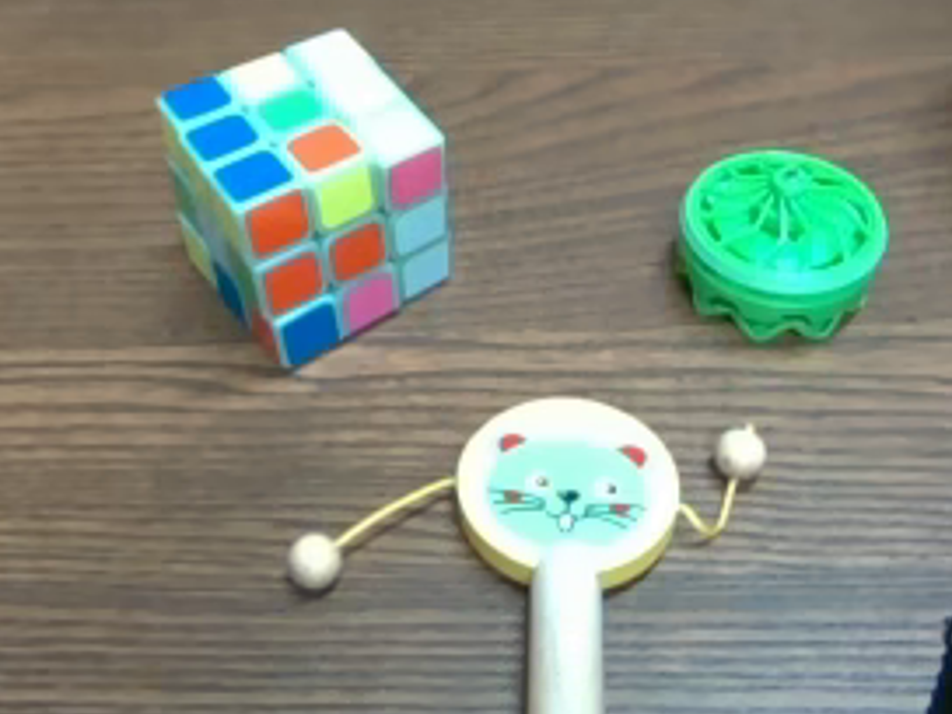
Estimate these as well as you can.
[request] The cat-face rattle at (568, 481) is how far from the green wheel at (785, 232)?
[reply] Approximately 91 mm.
[request] Determine the physical width of the green wheel at (785, 232).
[reply] Somewhere near 51 mm.
[request] I'd like the distance from the camera to the cat-face rattle at (568, 481).
[reply] That's 260 mm.
